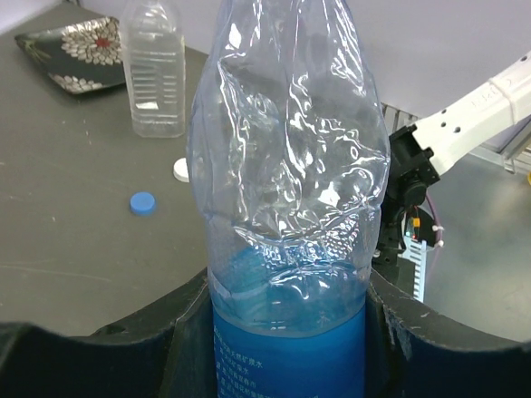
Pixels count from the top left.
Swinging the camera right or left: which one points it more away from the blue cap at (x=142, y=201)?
right
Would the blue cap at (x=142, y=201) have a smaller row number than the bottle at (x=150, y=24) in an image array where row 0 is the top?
no
